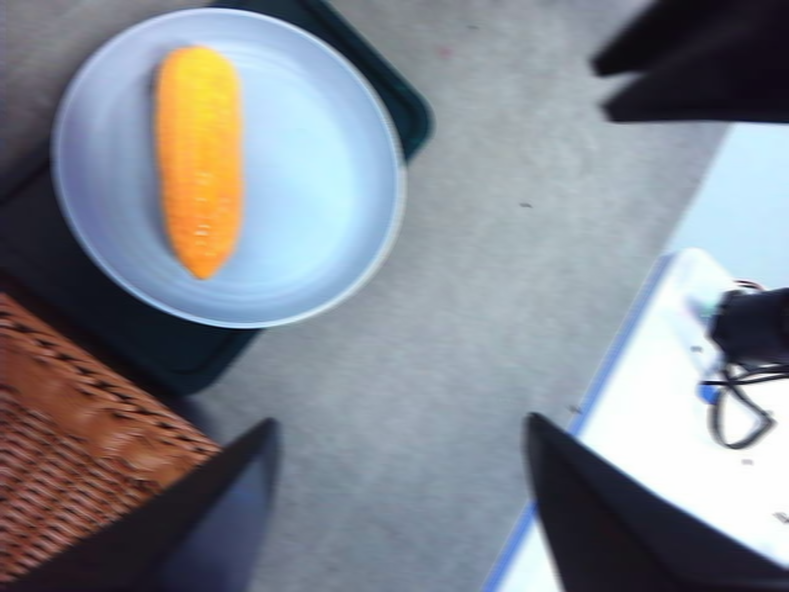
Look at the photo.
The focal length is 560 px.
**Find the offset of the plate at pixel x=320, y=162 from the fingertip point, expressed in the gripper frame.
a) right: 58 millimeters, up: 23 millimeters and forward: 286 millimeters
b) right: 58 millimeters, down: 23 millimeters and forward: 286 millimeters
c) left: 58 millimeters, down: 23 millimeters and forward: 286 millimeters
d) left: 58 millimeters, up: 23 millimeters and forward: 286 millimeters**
d)

